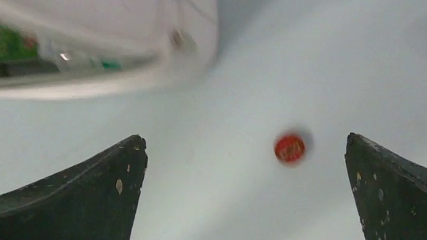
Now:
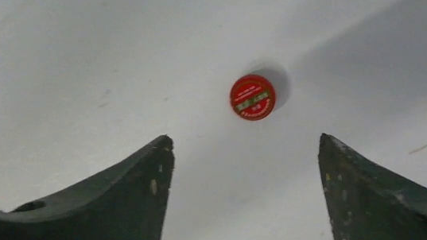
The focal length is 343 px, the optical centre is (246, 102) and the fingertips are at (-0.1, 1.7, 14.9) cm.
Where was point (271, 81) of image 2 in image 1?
[302, 139]
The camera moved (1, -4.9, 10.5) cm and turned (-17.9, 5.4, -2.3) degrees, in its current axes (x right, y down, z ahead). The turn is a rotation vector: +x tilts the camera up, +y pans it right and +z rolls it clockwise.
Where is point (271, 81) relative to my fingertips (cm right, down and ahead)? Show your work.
Match in image 1: (302, 139)
Lens distortion: small
With the camera's turn undone = (302, 139) rotated by (17.9, -5.4, 2.3) degrees = (270, 32)
Parallax in y = 32 - 81 = -49 px
Pixels from centre = 32 - 102 = -70 px
Depth = (focal length × move down - pixels from centre × move ahead) / parallax = (343 × (-4.9) - (-70) × 10.5) / (-49) = (-1680.7 - (-735)) / (-49) = -945.7 / (-49) = 19.3 cm
Right of the camera = (x - centre x) × depth / focal length = (271 - 246) × 19.3 / 343 = 1.4 cm
Down from the camera = (y - centre y) × depth / focal length = (81 - 102) × 19.3 / 343 = -1.2 cm
From the fingertips = (right, down, depth) - fingertips = (1.4, -1.2, 19.3) - (-0.1, 1.7, 14.9) = (1.5, -2.9, 4.4) cm
Between the fingers? no
